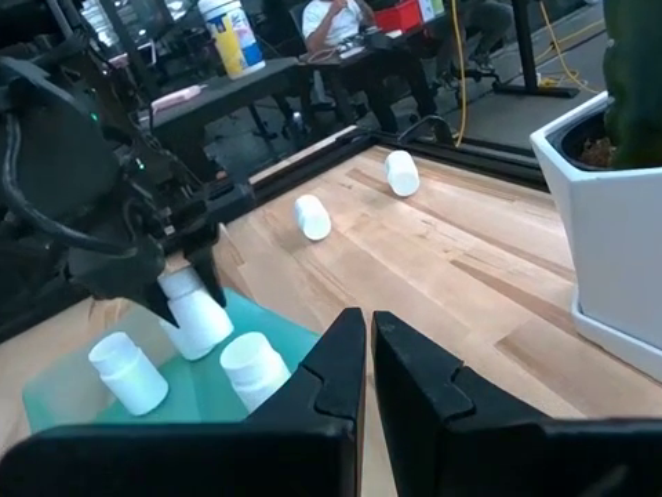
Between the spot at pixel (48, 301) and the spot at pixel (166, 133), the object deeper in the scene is the spot at pixel (166, 133).
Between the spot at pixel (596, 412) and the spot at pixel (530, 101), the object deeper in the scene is the spot at pixel (530, 101).
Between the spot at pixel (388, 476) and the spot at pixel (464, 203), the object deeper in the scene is the spot at pixel (464, 203).
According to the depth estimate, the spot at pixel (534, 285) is three hundred sixty-one millimetres from the camera.
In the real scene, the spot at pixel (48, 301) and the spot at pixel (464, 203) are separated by six hundred forty-five millimetres, point to point.
